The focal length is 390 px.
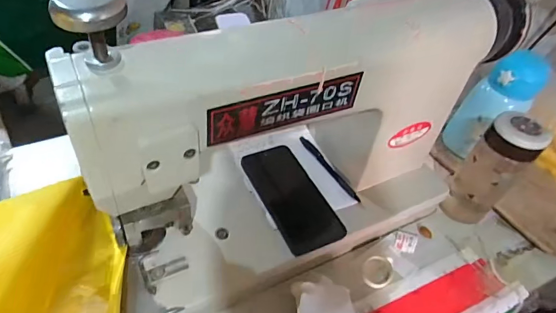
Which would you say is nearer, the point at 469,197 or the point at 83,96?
the point at 83,96

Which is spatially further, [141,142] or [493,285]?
[493,285]

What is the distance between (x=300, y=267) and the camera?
48.3 centimetres

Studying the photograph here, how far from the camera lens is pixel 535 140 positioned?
0.504m

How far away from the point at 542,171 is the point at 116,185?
68.9cm

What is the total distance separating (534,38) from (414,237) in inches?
22.44

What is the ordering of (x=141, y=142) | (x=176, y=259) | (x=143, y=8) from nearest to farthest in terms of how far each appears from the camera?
(x=141, y=142), (x=176, y=259), (x=143, y=8)

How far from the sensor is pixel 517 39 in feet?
1.662

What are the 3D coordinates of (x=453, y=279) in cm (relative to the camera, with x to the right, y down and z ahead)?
(23.3, 16.7, 55.1)

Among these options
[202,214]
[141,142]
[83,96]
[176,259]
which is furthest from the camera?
[202,214]

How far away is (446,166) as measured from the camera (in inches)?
26.86

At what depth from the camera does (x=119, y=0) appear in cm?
26.9

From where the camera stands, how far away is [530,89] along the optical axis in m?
0.612

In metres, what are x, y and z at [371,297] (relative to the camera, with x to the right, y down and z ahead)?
(0.117, 0.180, 0.506)

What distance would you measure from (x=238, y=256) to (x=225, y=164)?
14.6cm

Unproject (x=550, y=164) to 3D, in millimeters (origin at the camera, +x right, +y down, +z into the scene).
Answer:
(437, 13, 686)

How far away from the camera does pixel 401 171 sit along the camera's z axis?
57.8 cm

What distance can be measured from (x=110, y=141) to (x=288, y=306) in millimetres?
300

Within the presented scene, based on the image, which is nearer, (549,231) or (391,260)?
(391,260)

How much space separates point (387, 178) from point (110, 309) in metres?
0.392

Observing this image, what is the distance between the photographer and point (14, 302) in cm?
30.7

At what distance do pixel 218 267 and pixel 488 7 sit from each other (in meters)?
0.426

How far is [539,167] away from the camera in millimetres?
708
